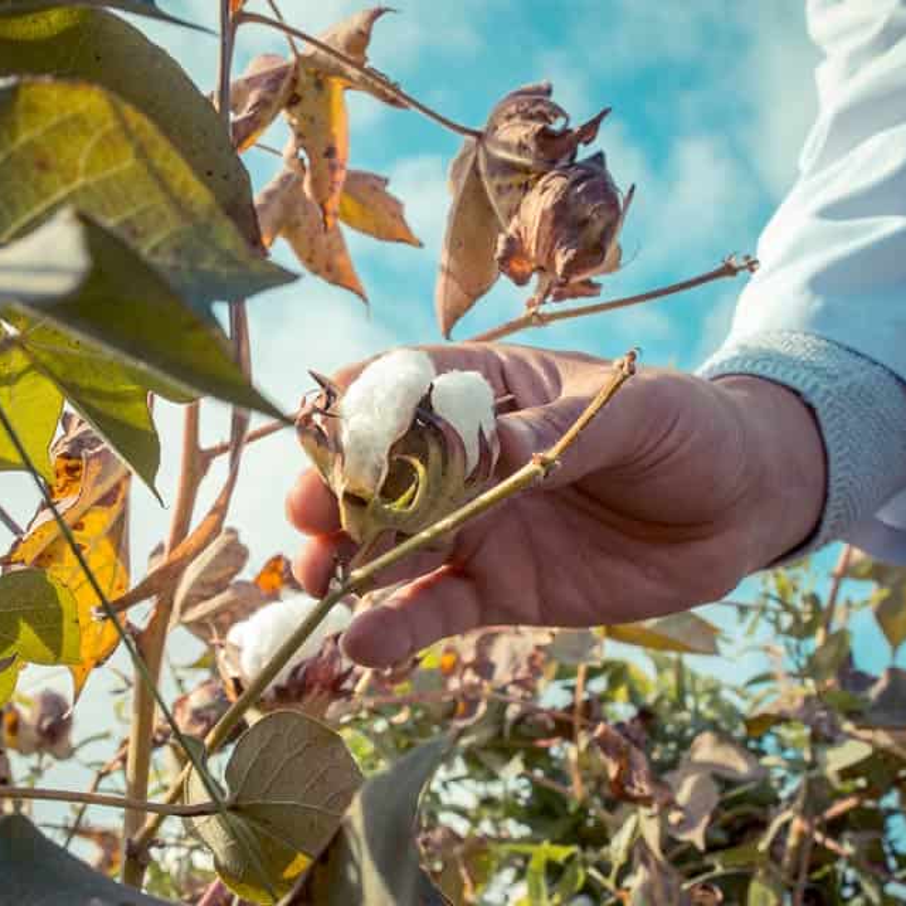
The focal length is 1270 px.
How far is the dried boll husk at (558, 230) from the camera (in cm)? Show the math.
Opposite edges: (568, 162), (567, 299)
Physical span ~ 4.9 cm
Apparent span = sqrt((568 - 567)**2 + (299 - 162)**2) = 137 px
Distance = focal length * physical span / apparent span = 1270 * 4.9 / 137 = 45.4 cm
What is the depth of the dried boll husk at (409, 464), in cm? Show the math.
Opposite edges: (315, 469), (491, 385)
Physical span ~ 4.9 cm
Apparent span = sqrt((491 - 315)**2 + (469 - 385)**2) = 195 px
Distance = focal length * physical span / apparent span = 1270 * 4.9 / 195 = 31.9 cm
